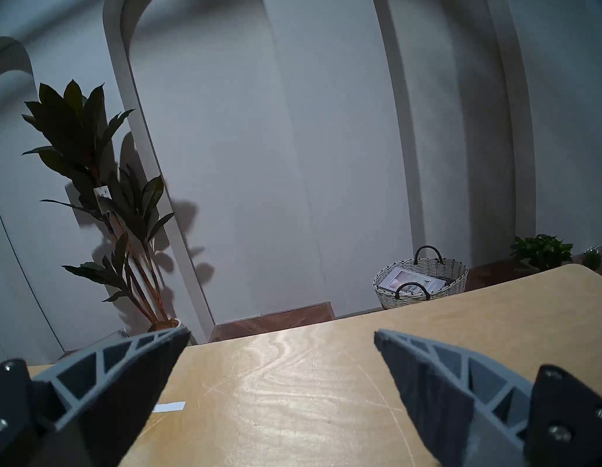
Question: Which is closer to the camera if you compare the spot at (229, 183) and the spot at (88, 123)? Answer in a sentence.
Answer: Of the two, the spot at (229, 183) and the spot at (88, 123), the one nearest the camera is the spot at (88, 123).

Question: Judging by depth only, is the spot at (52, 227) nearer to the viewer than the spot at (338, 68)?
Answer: no

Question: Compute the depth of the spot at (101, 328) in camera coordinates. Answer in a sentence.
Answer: The camera is separated from the spot at (101, 328) by 1.79 m.

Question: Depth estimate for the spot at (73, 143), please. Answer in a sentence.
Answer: From where the picture was taken, the spot at (73, 143) is about 1.09 m away.

